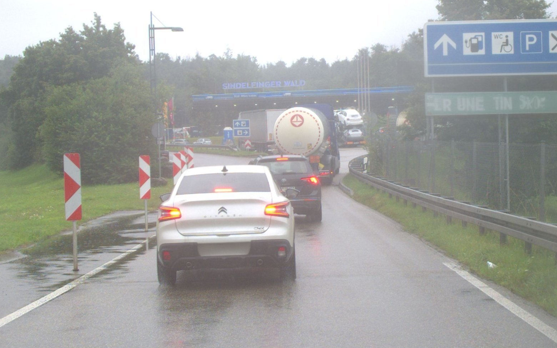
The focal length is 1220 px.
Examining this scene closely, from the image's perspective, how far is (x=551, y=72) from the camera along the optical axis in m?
33.8

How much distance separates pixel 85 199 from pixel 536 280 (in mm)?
6936

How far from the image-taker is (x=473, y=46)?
3381cm

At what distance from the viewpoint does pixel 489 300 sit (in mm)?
13191

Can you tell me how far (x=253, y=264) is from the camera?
14.4 m

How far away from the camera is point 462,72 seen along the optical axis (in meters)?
33.9

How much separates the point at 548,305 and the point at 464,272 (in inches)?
135

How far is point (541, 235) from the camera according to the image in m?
16.0

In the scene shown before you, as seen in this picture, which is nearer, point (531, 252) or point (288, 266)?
point (288, 266)

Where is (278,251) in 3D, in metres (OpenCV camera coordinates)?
(0.00, 0.91, 14.46)

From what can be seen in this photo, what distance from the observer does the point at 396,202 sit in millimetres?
34697

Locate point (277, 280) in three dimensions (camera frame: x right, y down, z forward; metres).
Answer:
(-0.01, 1.25, 14.43)

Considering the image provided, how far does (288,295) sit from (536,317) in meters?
3.49

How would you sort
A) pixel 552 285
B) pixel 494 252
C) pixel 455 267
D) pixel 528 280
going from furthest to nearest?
pixel 494 252, pixel 455 267, pixel 528 280, pixel 552 285

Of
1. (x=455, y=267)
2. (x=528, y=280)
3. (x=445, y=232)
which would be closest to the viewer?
(x=528, y=280)

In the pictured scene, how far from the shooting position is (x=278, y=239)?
1445cm

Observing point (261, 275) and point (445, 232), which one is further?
point (445, 232)

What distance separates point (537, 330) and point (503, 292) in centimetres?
306

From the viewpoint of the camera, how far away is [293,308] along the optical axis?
14.4m

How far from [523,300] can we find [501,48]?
2159cm

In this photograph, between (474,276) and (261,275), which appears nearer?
(261,275)

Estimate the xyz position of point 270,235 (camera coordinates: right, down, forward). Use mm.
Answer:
(-96, 722, 14467)

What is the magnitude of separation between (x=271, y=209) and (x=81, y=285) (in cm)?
309
